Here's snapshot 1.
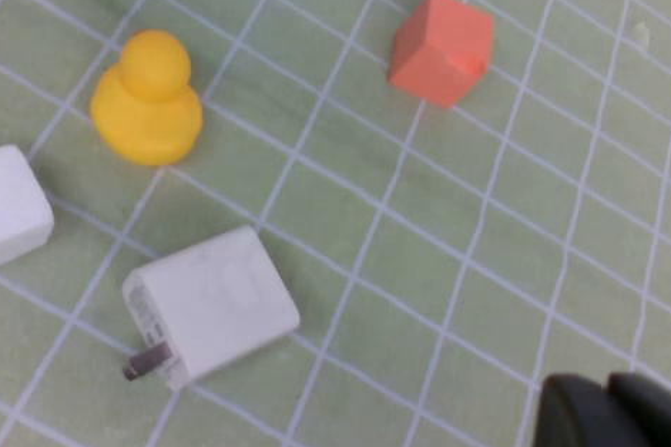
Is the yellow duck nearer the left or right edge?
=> left
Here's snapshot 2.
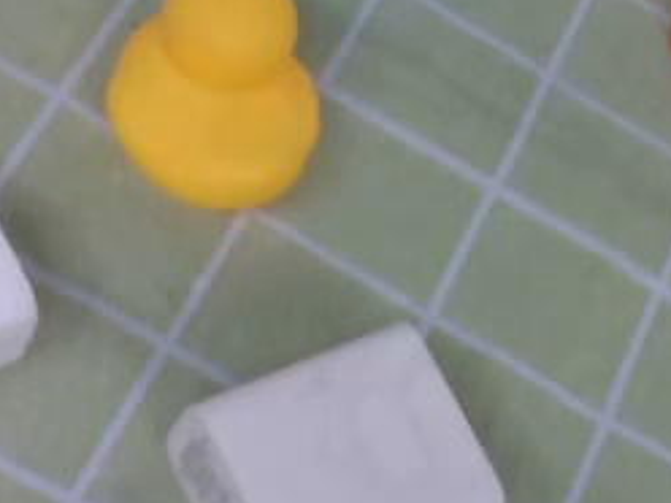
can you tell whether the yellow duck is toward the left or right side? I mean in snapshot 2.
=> left
